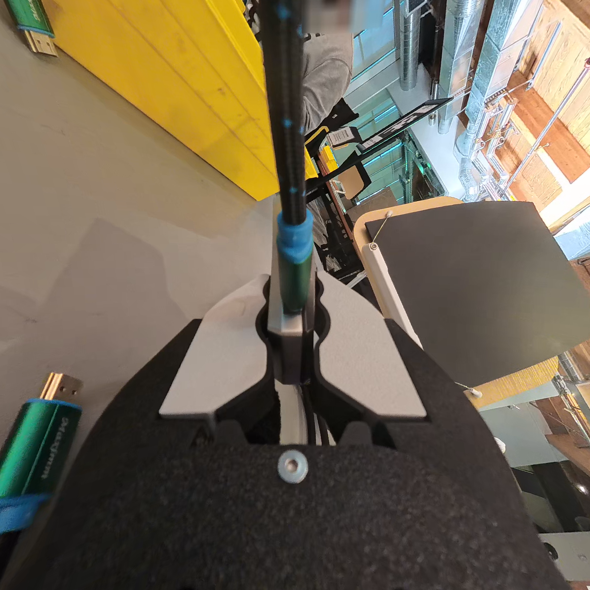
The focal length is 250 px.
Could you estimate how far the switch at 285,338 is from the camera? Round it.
0.09 metres

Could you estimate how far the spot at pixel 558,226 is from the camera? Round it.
3.39 metres

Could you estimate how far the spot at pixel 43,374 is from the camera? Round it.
0.10 metres

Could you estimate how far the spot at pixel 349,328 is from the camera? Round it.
0.09 metres

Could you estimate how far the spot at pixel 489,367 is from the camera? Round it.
0.36 metres

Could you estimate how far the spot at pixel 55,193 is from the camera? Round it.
0.13 metres

